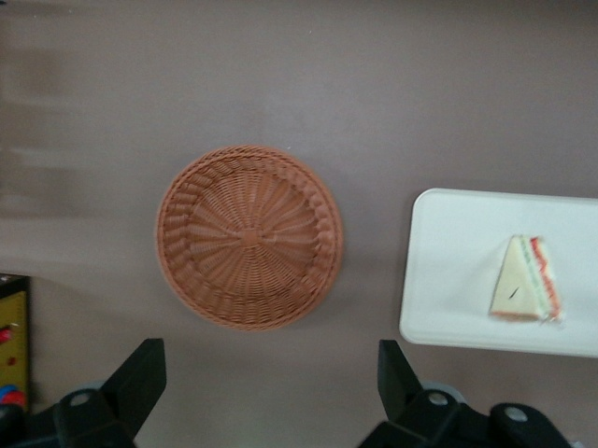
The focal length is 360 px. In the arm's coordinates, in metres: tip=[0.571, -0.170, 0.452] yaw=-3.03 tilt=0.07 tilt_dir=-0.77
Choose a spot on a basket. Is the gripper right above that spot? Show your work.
Basket: at (249, 229)
Spot straight below the gripper: (305, 231)
Error right in the image ≈ -0.091 m
Error up in the image ≈ 0.005 m
Image right, in the arm's axes = (cos(yaw), sin(yaw)) = (cos(-3.03), sin(-3.03)) = (-0.994, -0.111)
Image up, in the arm's axes = (-sin(yaw), cos(yaw)) = (0.111, -0.994)
Move = error right * image right + error up * image up = -0.091 * (-0.994, -0.111) + 0.005 * (0.111, -0.994) = (0.091, 0.005) m
New position = tip + move = (0.571, -0.170) + (0.091, 0.005) = (0.662, -0.165) m
Distance to move = sqrt(0.091^2 + 0.005^2) = 0.091 m
Lined up (within 0.02 m)? 0.091 >= 0.02, so no
